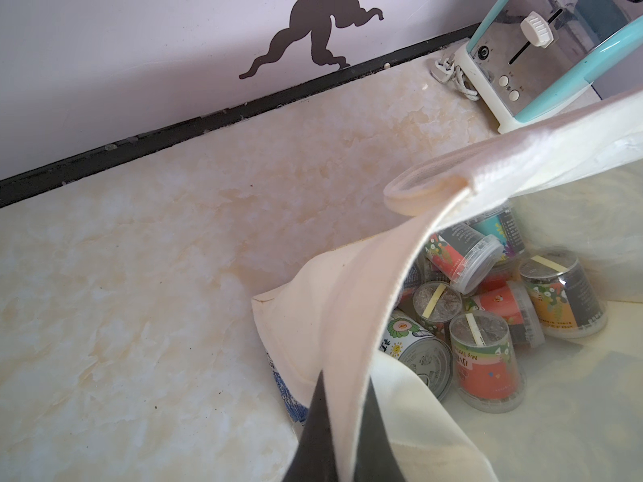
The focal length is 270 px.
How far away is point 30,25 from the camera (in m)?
0.24

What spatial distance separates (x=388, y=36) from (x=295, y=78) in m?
0.19

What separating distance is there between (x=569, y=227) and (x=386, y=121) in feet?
0.94

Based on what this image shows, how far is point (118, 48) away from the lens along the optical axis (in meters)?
0.28

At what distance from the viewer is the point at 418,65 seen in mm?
469

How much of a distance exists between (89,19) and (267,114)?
19.8 centimetres

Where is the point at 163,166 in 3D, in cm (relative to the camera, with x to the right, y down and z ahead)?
(-20.3, -9.1, 35.9)

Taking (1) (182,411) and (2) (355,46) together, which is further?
(2) (355,46)

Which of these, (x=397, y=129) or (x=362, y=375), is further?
(x=397, y=129)

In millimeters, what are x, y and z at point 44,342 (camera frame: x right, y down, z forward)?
(-285, 98, 300)

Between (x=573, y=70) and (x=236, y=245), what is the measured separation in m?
0.51

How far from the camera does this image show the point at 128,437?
0.29m

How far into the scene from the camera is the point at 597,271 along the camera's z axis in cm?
23.3

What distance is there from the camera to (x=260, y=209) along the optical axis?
0.37 metres

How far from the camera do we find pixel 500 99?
429mm

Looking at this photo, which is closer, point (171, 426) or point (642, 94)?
point (642, 94)

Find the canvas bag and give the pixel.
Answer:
(367, 291)

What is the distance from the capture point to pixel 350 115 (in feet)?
1.39
